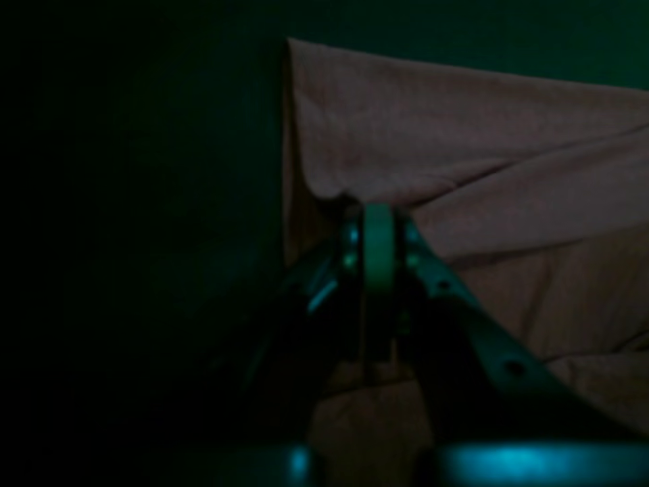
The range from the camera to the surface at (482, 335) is 7 centimeters.
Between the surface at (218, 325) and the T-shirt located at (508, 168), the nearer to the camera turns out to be the surface at (218, 325).
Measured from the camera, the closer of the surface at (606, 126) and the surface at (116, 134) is the surface at (116, 134).
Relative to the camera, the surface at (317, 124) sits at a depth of 20 centimeters.
